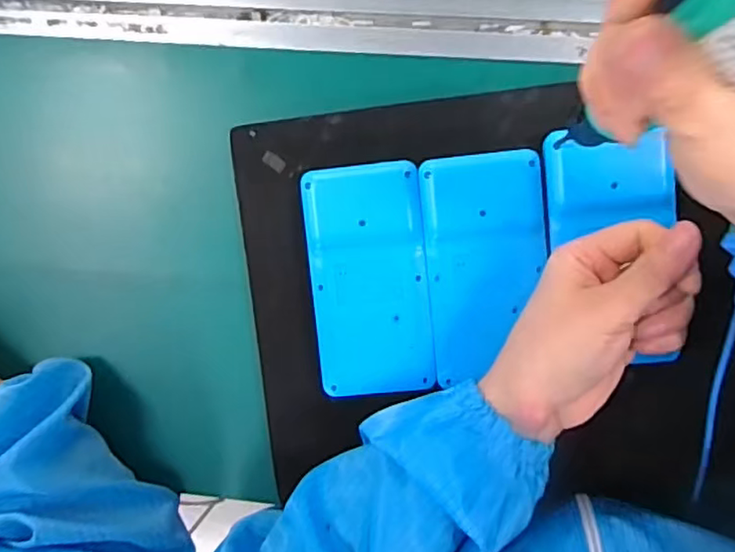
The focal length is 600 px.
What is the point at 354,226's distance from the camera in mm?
355

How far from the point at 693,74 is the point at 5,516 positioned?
1.287 feet

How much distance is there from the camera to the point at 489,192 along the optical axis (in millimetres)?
345

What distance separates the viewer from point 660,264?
279 mm

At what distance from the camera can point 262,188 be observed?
0.38 meters

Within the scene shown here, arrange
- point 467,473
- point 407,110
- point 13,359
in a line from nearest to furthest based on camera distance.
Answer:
point 467,473 < point 407,110 < point 13,359

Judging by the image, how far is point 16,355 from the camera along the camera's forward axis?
407 millimetres

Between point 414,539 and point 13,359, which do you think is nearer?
point 414,539

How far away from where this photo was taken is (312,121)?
371 millimetres

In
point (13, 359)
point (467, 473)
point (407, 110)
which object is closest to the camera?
point (467, 473)

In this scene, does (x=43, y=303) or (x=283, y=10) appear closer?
(x=283, y=10)

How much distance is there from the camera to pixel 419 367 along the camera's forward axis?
364 mm

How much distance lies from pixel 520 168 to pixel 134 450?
316 millimetres

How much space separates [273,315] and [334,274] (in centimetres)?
5.5

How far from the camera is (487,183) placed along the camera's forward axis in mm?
345

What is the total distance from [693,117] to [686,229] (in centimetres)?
12.6

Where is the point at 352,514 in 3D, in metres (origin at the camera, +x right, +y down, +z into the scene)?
(-0.008, 0.130, 0.328)

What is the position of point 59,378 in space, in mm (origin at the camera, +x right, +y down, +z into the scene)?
(-197, 65, 385)

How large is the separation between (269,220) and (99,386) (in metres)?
0.17

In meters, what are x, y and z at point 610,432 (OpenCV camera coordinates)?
(0.151, 0.097, 0.375)

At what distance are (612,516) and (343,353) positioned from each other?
0.17 meters

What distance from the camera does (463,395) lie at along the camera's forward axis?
31.6cm

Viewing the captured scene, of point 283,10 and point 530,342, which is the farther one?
point 283,10
